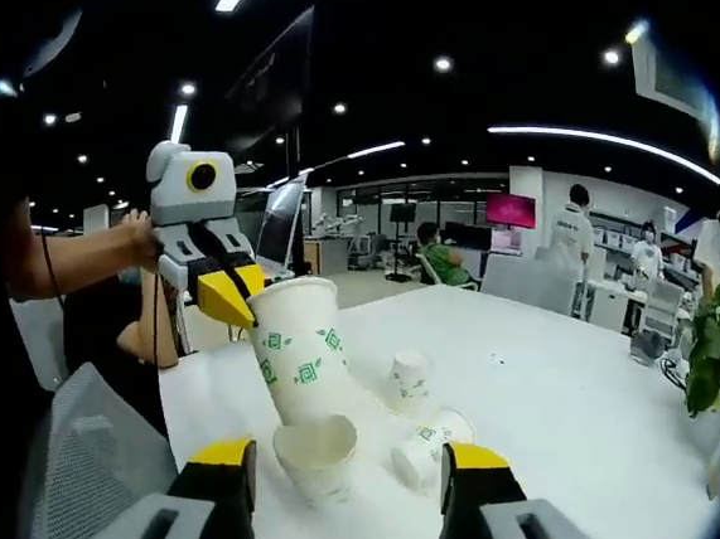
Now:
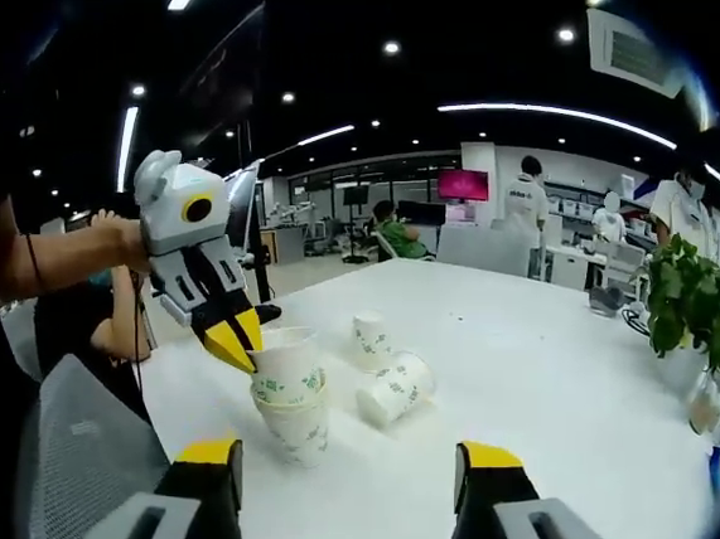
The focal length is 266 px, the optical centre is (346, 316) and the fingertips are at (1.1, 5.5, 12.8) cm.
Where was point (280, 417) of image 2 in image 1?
[304, 463]
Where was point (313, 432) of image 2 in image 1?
[336, 476]
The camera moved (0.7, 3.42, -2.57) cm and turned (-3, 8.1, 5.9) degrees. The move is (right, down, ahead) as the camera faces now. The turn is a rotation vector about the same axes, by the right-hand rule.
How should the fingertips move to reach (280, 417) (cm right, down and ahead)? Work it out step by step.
Same point in image 1: (304, 463)
Lens distortion: too large to triangulate
Estimated depth: about 21.2 cm
Right of the camera: about -5.7 cm
Down from the camera: about 8.7 cm
From the fingertips = (right, down, depth) - fingertips = (-5.7, 8.7, 21.2) - (1.1, 5.5, 12.8) = (-6.8, 3.2, 8.4) cm
Is that point where the fingertips would close? no
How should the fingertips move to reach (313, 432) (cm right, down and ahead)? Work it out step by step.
Same point in image 1: (336, 476)
Lens distortion: too large to triangulate
Estimated depth: about 22.8 cm
Right of the camera: about -3.1 cm
Down from the camera: about 10.8 cm
From the fingertips = (right, down, depth) - fingertips = (-3.1, 10.8, 22.8) - (1.1, 5.5, 12.8) = (-4.2, 5.3, 10.0) cm
Is that point where the fingertips would close? no
